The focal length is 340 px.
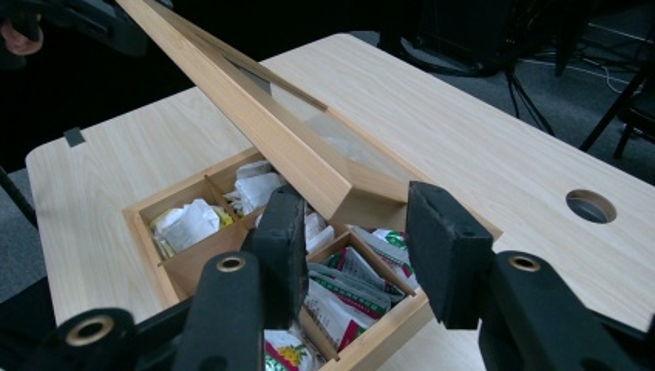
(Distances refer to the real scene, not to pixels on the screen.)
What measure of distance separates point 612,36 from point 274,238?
8.370 feet

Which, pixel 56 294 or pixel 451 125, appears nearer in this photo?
pixel 56 294

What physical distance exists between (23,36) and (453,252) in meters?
0.301

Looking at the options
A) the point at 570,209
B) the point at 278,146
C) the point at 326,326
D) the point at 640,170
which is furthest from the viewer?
the point at 640,170

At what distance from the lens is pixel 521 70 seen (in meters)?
1.764

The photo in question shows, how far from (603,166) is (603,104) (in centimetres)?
149.8

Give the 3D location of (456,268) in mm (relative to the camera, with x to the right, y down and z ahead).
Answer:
(27, 17, 70)

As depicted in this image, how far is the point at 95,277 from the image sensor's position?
0.343 meters

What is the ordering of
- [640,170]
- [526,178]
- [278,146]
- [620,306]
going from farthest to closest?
[640,170] → [526,178] → [620,306] → [278,146]

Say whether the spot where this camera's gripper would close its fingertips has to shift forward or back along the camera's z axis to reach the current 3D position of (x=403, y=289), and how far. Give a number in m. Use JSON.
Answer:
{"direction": "forward", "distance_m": 0.132}

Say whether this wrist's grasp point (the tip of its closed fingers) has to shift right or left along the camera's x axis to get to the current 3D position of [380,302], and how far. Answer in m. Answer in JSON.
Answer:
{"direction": "right", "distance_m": 0.029}

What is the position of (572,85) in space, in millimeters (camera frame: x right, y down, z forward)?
(1221, -493, 1654)

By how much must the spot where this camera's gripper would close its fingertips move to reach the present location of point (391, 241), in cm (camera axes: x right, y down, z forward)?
(4.7, 4.2, 17.6)

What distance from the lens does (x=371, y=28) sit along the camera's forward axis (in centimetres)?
178.2

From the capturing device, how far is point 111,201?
41.3 cm

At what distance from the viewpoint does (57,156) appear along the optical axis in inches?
18.72

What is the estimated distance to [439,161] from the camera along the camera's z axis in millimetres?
436

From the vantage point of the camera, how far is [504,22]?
150.1 centimetres

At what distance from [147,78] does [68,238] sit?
798 mm

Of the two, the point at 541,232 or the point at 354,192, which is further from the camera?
the point at 541,232

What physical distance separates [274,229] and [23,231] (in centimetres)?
151.1

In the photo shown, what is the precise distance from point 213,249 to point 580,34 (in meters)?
1.896

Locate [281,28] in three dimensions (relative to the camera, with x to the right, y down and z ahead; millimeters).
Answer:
(-180, -629, 1346)

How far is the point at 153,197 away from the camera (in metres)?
0.315

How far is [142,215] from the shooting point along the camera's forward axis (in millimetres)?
308

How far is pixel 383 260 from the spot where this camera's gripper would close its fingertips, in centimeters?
17.2
